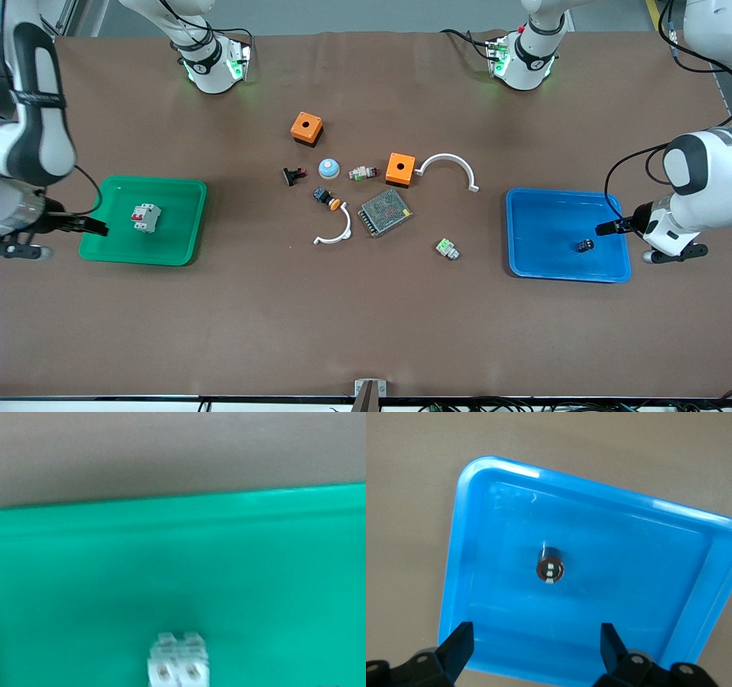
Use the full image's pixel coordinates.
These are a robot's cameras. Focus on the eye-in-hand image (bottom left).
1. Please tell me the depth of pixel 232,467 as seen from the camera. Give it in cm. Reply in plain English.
I'd say 32.2 centimetres.
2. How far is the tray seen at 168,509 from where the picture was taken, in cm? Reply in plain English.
It's roughly 30.8 centimetres from the lens.
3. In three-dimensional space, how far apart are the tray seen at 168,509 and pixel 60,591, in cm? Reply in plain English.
Close to 9.5 centimetres.
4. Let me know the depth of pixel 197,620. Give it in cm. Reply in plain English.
Looks like 34.6 centimetres.
